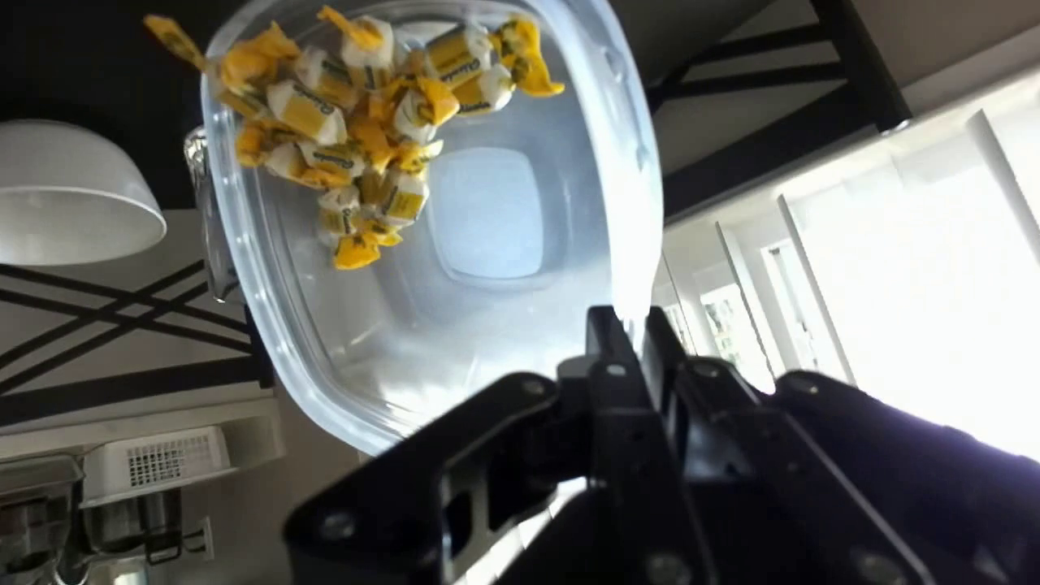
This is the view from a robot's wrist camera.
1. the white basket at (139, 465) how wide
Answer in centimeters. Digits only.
11.5
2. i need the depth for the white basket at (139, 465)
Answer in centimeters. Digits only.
120.2
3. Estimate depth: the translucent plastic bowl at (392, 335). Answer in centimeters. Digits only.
22.1
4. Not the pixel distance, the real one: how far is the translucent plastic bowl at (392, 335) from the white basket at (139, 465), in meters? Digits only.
1.265
